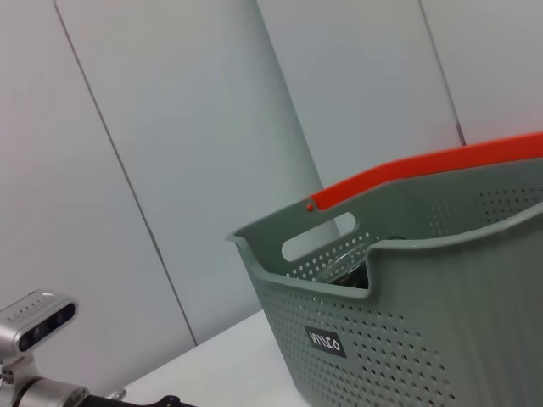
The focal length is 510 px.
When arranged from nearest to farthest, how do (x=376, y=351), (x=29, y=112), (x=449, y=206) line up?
(x=376, y=351) → (x=449, y=206) → (x=29, y=112)

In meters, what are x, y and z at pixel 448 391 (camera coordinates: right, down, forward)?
(0.104, 0.113, 0.315)

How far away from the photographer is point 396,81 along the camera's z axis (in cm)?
65.2

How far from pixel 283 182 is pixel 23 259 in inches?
17.90

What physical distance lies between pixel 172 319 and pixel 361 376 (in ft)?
1.75

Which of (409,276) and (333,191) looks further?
(333,191)

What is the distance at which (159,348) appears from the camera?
33.78 inches

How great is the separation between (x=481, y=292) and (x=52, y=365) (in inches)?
27.76

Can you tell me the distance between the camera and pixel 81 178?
0.81 m

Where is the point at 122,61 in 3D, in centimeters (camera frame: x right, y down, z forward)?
(-25.1, -23.4, 84.3)

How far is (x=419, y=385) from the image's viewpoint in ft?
1.10

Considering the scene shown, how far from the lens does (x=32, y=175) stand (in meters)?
0.78

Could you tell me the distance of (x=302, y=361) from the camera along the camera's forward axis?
0.49 m

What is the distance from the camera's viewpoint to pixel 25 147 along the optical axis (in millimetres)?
776

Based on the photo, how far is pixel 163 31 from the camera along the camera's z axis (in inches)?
34.37

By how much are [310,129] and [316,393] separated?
519 mm

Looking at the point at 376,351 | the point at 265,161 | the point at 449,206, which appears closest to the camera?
the point at 376,351

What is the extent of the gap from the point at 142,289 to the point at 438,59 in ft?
1.87

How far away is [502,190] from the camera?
1.757 ft

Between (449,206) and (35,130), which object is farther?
(35,130)

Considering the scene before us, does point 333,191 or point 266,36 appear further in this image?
point 266,36

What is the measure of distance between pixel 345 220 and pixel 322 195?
31.8 centimetres

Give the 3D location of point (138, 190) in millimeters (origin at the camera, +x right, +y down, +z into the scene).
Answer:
(-228, -24, 850)
